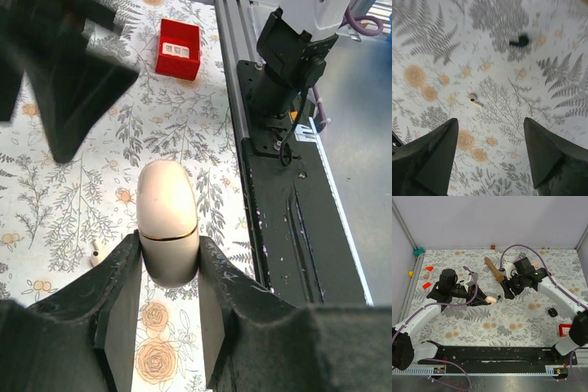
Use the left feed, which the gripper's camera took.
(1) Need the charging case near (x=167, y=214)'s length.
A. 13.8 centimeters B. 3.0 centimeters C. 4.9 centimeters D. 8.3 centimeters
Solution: C.
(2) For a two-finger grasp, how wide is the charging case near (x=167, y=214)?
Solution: 2.2 centimeters.
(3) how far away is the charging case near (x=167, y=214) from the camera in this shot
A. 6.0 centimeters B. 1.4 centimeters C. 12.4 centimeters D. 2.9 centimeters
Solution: C.
